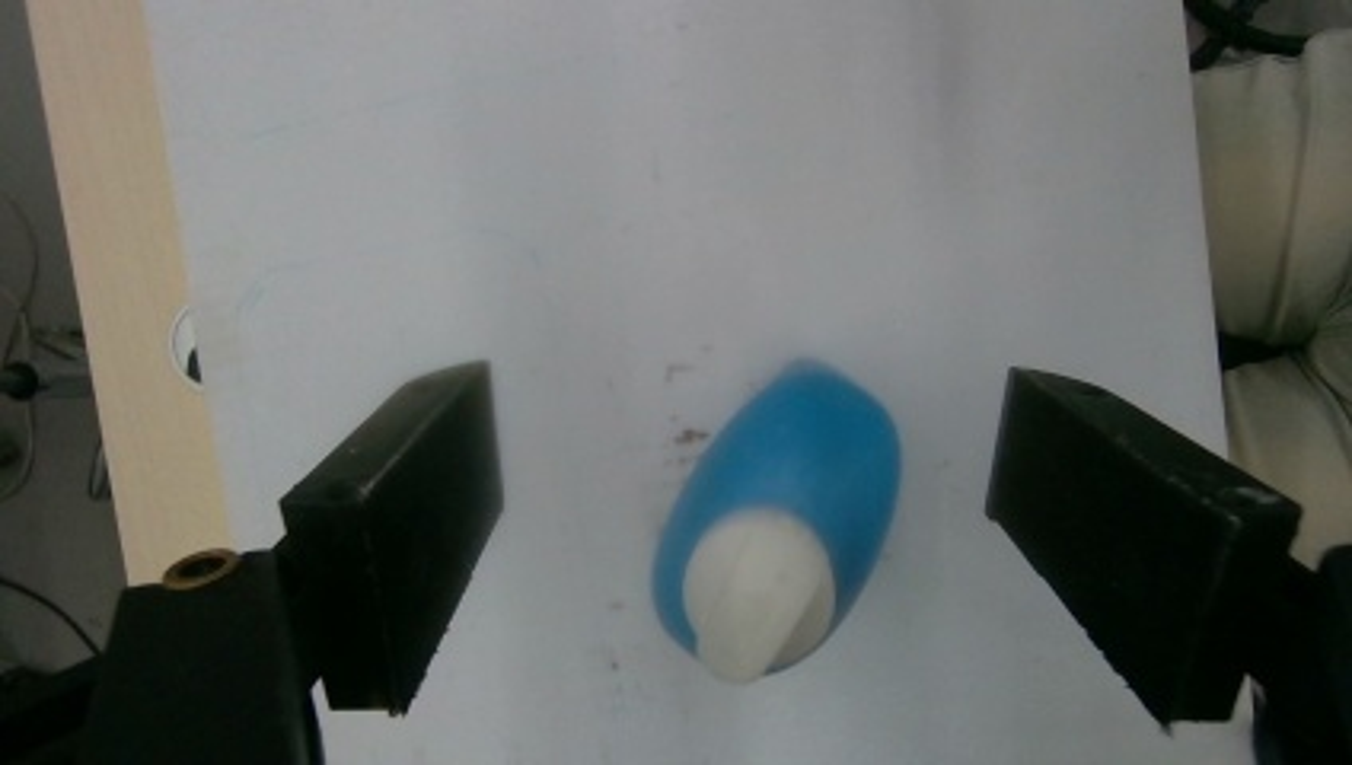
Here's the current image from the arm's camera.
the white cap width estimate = 3.1 centimetres
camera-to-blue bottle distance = 15.5 centimetres
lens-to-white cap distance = 13.9 centimetres
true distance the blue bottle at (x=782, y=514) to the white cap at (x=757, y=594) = 2.2 centimetres
